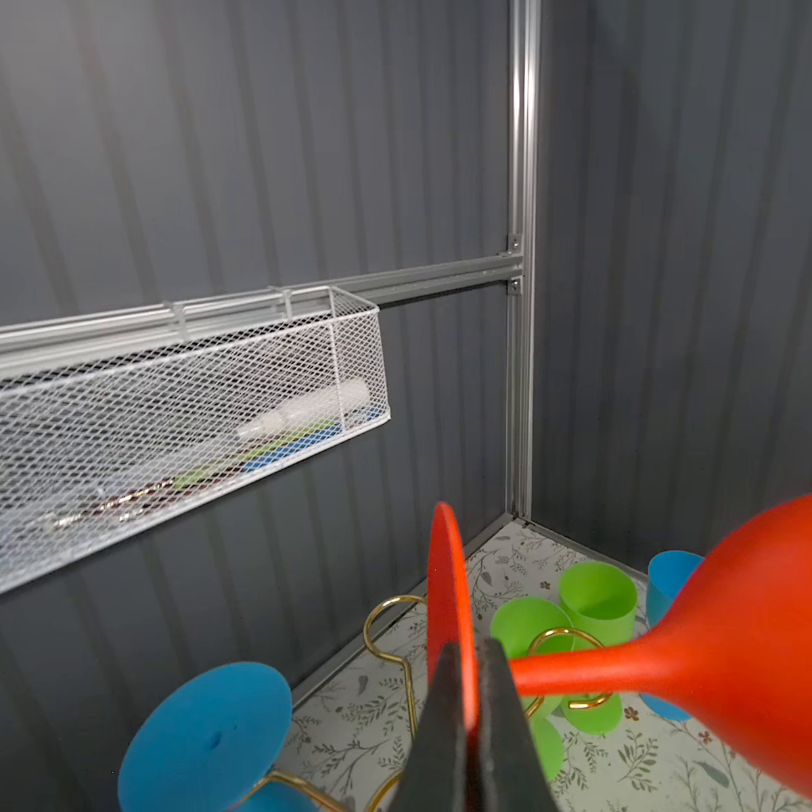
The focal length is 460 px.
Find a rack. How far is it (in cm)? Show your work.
Pixel: (9, 458)
Edge pixels: (27, 326), (119, 539)
Size in the image = sqrt((119 - 27)^2 + (539 - 326)^2) = 232 px
Real size ≈ 16.2 cm
Depth = focal length * real size / size in the image = 460 * 16.2 / 232 = 32.1 cm
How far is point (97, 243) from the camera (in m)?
0.357
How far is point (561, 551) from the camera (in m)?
0.796
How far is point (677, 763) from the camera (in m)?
0.491
